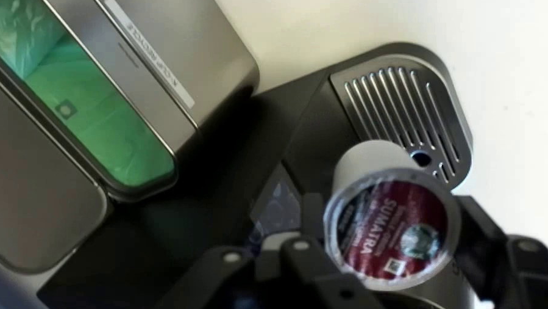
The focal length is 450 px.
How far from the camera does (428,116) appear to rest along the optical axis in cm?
50.5

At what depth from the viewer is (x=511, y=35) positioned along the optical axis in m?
0.46

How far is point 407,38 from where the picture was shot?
503mm

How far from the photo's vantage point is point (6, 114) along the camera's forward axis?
0.45 m

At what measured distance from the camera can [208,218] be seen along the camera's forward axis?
1.175ft

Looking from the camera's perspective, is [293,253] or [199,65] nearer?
[293,253]

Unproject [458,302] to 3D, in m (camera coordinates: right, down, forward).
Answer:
(0.138, 0.111, 0.322)

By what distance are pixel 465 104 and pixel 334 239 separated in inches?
16.69

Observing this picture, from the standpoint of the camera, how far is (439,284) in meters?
0.32

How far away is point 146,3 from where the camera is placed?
0.47 meters

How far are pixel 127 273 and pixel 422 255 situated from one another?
261 millimetres

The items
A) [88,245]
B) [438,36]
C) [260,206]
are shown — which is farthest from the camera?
[438,36]

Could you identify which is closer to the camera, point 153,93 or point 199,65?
point 153,93

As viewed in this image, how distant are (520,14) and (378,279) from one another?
0.41 metres

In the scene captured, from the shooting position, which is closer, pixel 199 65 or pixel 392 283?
pixel 392 283

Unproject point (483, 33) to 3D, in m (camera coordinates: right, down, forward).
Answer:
(0.224, -0.129, 0.471)

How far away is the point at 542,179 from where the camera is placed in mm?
538

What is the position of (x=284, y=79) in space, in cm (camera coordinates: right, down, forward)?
(1.4, -9.7, 58.8)

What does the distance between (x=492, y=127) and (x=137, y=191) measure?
16.15 inches

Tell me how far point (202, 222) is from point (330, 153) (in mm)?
177

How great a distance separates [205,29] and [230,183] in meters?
0.22

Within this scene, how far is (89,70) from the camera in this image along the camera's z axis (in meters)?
0.51

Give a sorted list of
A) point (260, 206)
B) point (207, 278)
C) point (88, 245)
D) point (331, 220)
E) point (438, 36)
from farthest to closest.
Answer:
point (438, 36) > point (88, 245) > point (260, 206) > point (331, 220) > point (207, 278)
